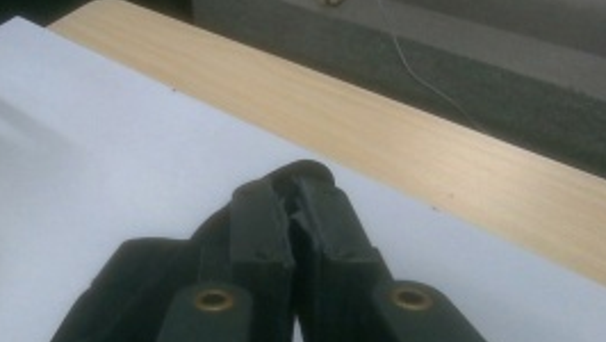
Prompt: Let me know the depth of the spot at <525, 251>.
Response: 27.5 cm

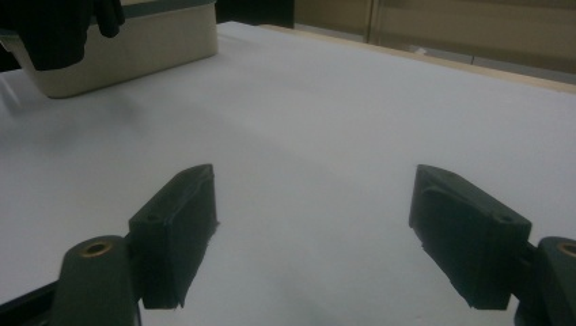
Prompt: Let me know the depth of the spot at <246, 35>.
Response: 55.5 cm

